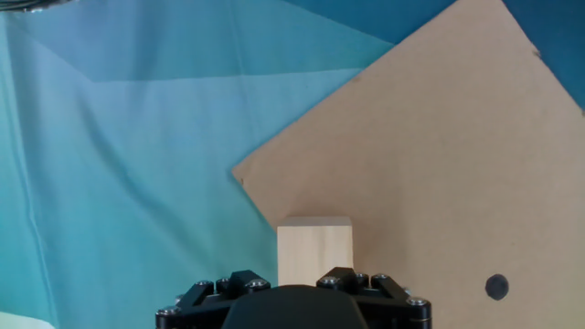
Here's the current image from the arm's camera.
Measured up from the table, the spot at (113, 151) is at 0.0 cm.
